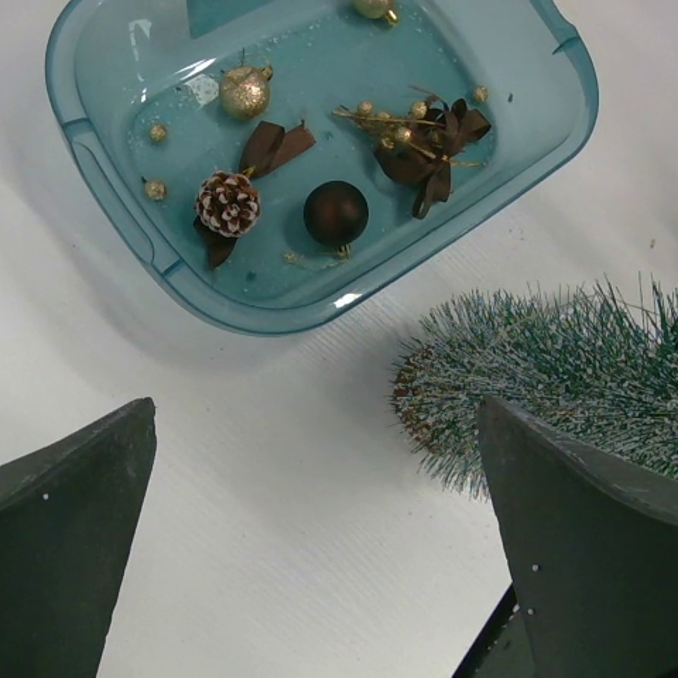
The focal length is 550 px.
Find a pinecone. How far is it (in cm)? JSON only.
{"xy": [228, 204], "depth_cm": 37.7}
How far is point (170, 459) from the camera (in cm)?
37.4
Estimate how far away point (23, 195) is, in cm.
37.7
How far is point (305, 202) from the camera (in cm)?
40.0
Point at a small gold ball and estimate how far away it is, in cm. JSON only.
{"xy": [243, 92], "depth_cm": 40.2}
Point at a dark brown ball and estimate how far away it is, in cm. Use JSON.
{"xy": [335, 212], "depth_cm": 38.8}
